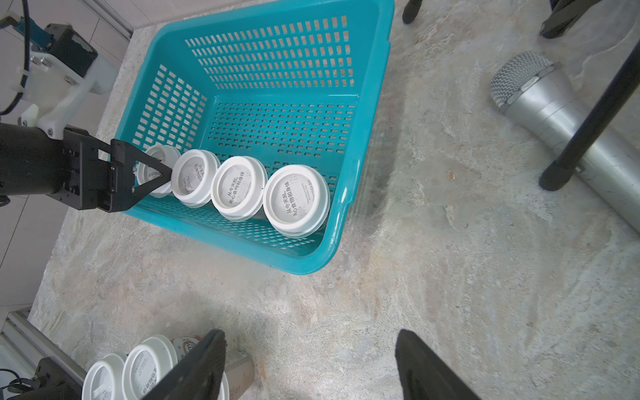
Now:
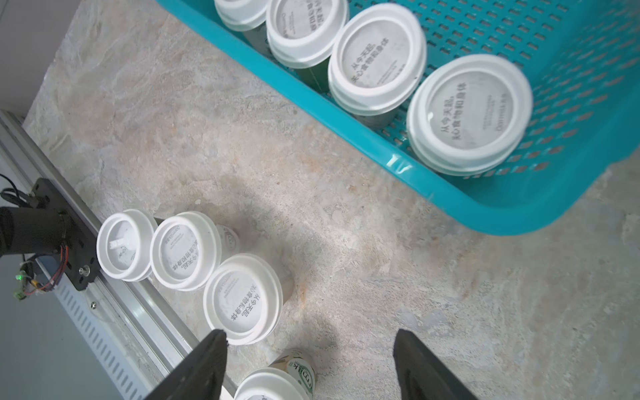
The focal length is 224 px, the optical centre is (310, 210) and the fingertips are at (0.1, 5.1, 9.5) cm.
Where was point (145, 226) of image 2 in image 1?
[117, 364]
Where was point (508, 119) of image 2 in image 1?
[314, 193]
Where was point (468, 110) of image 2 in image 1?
[296, 195]
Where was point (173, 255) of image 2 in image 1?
[142, 380]
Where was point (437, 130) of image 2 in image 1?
[284, 213]
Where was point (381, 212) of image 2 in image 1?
[297, 274]
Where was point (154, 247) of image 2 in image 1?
[125, 380]
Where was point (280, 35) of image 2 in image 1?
[182, 194]
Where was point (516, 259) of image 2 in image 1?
[396, 269]
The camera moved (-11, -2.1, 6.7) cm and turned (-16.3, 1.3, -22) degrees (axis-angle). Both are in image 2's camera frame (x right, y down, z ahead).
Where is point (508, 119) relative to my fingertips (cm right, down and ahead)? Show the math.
Same point in image 1: (314, 193)
Lens distortion: small
Without the rotation = (314, 193) rotated by (16.3, -1.3, 22) degrees = (328, 129)
Parallax in x = 328 - 508 = -180 px
Pixels from centre = 328 - 310 = 18 px
Depth = (focal length * move right - pixels from centre * move ahead) / parallax = (224 * (-11) - 18 * 6.7) / (-180) = (-2464 - 120.6) / (-180) = -2584.6 / (-180) = 14.4 cm
Right of the camera: about 12.8 cm
Down from the camera: about -5.4 cm
Offset = (right, down, depth) - fingertips = (12.8, -5.4, 14.4) - (0.1, 5.1, 9.5) = (12.7, -10.5, 4.9) cm
If I closed now, would that point be between the fingertips? no
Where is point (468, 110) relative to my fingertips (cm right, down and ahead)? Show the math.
Same point in image 1: (296, 195)
Lens distortion: small
Without the rotation = (296, 195) rotated by (16.3, -1.3, 22) degrees = (310, 124)
Parallax in x = 310 - 468 = -158 px
Pixels from centre = 310 - 310 = 0 px
Depth = (focal length * move right - pixels from centre * move ahead) / parallax = (224 * (-11) - 0 * 6.7) / (-158) = (-2464 - 0) / (-158) = -2464 / (-158) = 15.6 cm
Right of the camera: about 11.0 cm
Down from the camera: about -6.5 cm
Offset = (right, down, depth) - fingertips = (11.0, -6.5, 15.6) - (0.1, 5.1, 9.5) = (10.9, -11.6, 6.1) cm
If I closed now, would that point be between the fingertips? no
